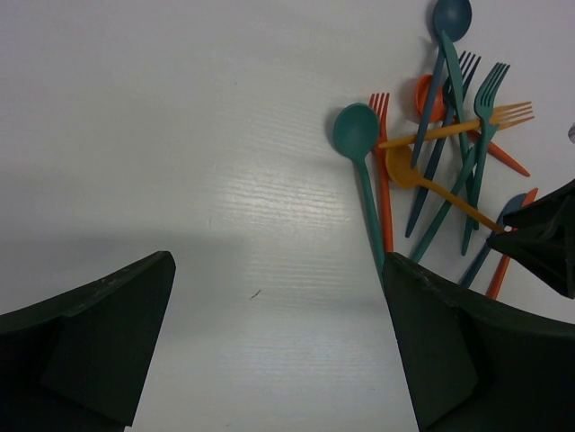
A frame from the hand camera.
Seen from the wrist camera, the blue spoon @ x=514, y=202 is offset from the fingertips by 24 centimetres to the right.
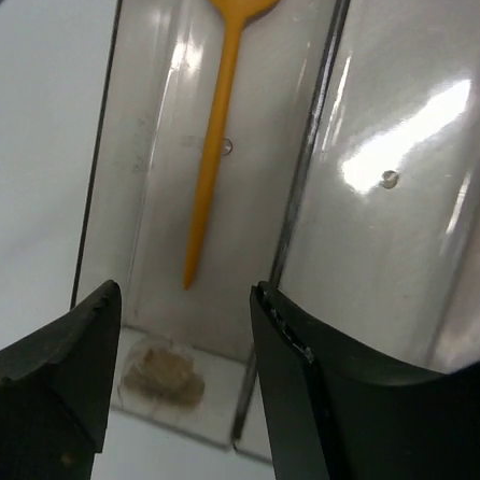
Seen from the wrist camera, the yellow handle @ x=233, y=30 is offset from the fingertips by 2 centimetres to the right.
